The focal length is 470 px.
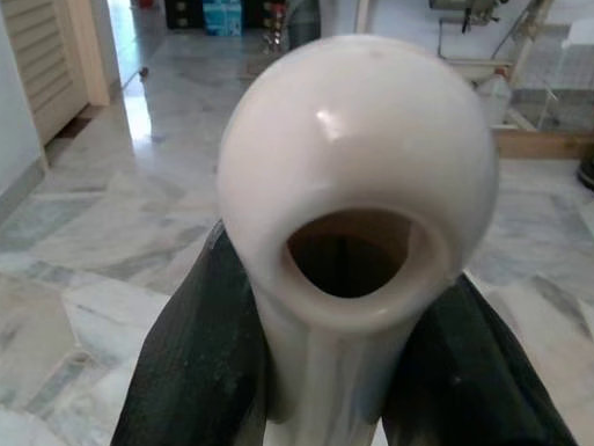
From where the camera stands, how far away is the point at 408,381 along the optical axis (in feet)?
0.236

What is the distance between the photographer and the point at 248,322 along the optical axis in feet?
0.210

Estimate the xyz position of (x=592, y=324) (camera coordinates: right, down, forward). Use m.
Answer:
(0.676, 0.232, 1.112)

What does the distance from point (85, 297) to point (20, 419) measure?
0.322 metres

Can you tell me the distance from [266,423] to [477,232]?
47mm

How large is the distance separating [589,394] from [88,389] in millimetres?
984

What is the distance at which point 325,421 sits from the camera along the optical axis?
75mm

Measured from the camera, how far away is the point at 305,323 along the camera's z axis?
5.8 cm

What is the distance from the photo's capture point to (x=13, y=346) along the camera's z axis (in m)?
1.002

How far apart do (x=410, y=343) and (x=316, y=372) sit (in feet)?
0.053

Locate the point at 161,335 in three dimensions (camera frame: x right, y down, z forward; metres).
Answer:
(-0.019, 0.016, 0.065)

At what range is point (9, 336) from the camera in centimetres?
102.6

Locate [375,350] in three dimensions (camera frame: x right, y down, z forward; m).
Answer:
(0.010, 0.017, 0.063)

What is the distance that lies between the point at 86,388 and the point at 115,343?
11.5 centimetres

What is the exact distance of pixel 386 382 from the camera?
2.81 inches

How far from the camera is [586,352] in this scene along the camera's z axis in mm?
1043

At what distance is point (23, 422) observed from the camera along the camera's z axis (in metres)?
0.868
